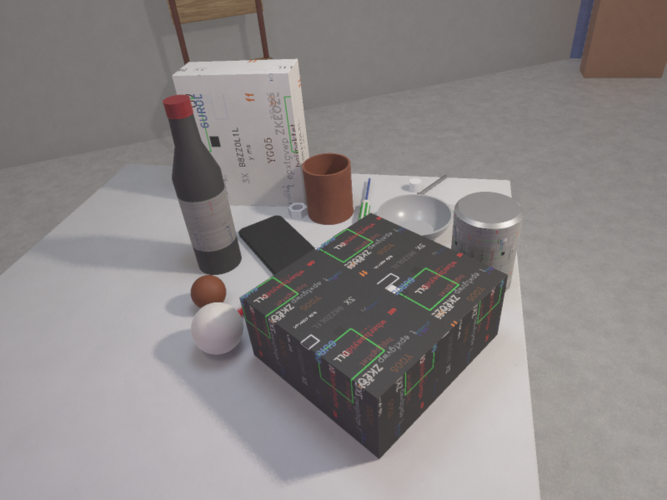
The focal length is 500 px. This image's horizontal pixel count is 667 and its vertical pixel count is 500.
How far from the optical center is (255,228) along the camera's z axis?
0.739 meters

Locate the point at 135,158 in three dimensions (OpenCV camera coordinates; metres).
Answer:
(-1.081, -0.499, 2.729)

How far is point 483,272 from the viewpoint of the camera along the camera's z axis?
50.3 cm

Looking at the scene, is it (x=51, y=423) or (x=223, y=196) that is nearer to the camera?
(x=51, y=423)

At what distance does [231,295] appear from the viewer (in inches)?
25.07

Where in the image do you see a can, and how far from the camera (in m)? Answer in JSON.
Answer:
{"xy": [488, 230], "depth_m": 0.531}

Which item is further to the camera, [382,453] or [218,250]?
[218,250]

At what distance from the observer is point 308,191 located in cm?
72.9

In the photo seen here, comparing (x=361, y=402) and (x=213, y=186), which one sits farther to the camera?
(x=213, y=186)

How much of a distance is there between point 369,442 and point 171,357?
0.250 metres

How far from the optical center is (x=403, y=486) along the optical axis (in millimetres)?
424

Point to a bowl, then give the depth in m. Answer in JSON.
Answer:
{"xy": [418, 214], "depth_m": 0.735}

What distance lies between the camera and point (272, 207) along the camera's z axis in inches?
31.49

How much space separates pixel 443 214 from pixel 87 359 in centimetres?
49.1

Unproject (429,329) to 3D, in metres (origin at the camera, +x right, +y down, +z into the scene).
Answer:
(0.086, 0.071, 0.446)

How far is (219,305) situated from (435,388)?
24.1cm

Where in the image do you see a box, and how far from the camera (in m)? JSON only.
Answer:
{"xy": [251, 126], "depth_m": 0.721}

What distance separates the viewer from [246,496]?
0.428m

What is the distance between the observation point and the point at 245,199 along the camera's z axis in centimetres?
80.2

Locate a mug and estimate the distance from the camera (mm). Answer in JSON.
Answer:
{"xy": [328, 189], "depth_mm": 710}

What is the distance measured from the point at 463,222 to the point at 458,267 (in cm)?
6.1
